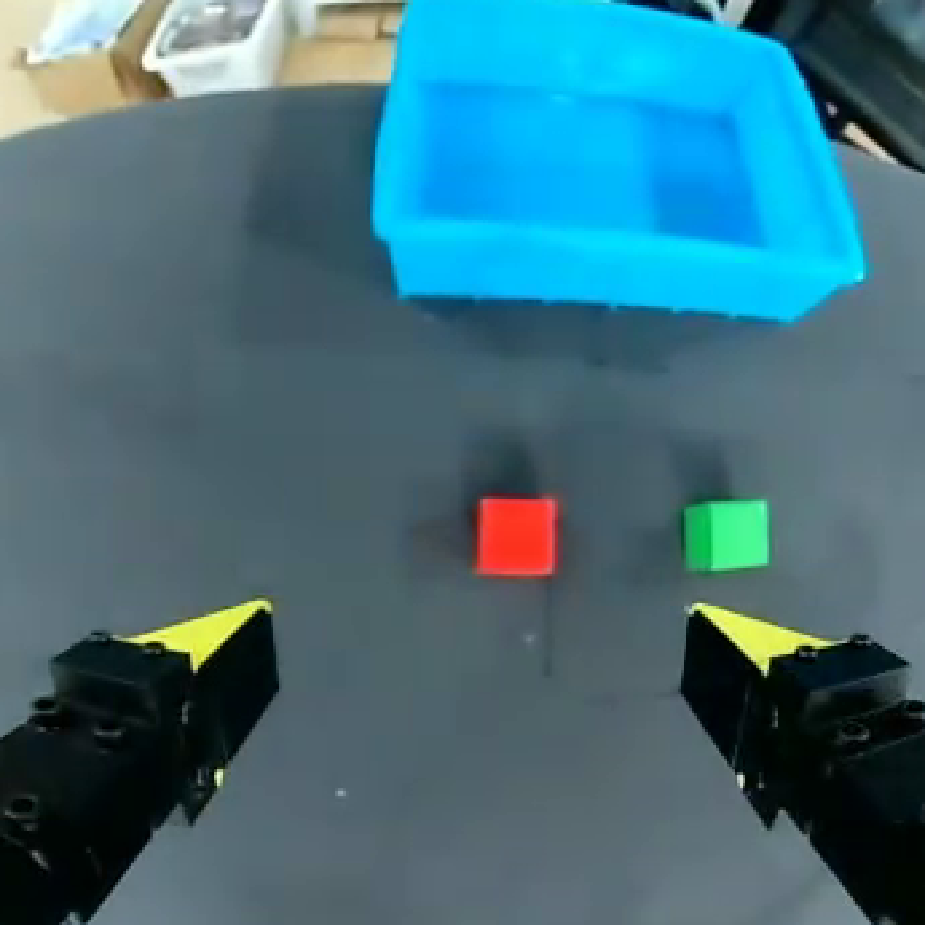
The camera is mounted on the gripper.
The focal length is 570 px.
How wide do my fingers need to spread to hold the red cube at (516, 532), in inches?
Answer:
1.3 in
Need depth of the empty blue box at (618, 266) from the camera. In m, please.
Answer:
0.237 m
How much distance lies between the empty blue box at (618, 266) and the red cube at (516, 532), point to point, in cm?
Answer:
12.1 cm
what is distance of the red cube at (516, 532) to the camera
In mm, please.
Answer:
224 mm
